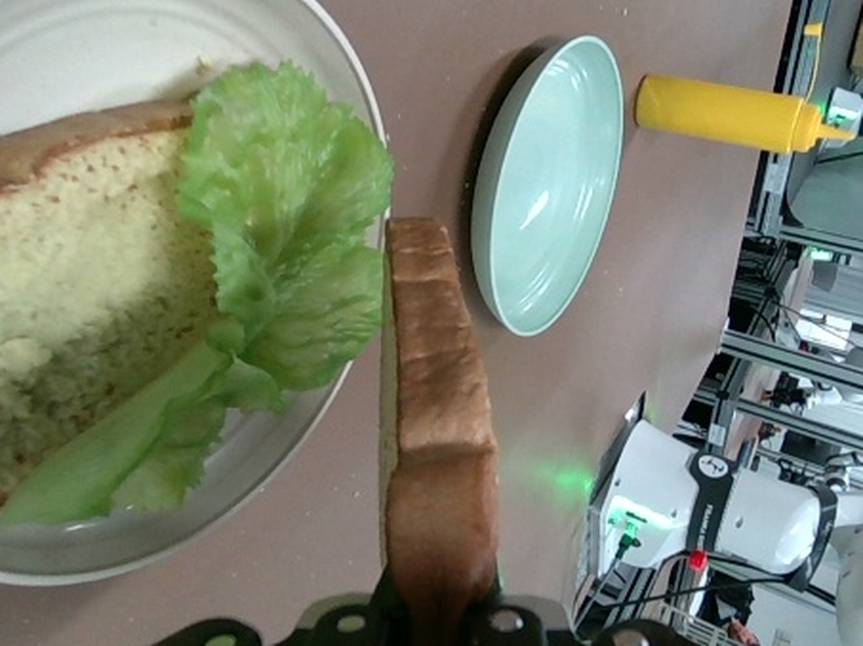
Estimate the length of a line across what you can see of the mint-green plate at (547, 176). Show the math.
Physical size ≈ 19.6 cm
Edge pixels: (516, 331), (574, 38)
Apparent size = sqrt((574 - 516)^2 + (331 - 38)^2) = 299 px
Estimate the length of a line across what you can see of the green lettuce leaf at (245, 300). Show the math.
Physical size ≈ 15.4 cm
Edge pixels: (148, 509), (337, 104)
Apparent size = sqrt((337 - 148)^2 + (509 - 104)^2) = 447 px
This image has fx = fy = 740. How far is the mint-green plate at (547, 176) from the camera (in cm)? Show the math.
Distance from the camera = focal length * physical size / apparent size = 740 * 19.6 / 299 = 48.5 cm
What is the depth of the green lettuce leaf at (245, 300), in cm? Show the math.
Distance from the camera = focal length * physical size / apparent size = 740 * 15.4 / 447 = 25.5 cm
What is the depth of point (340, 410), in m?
0.381
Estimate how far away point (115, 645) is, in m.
0.286
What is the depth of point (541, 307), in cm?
54.6
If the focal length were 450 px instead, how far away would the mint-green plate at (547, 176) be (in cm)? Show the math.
Distance from the camera = focal length * physical size / apparent size = 450 * 19.6 / 299 = 29.5 cm
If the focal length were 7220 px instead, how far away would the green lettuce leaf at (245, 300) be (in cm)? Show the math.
Distance from the camera = focal length * physical size / apparent size = 7220 * 15.4 / 447 = 248.7 cm
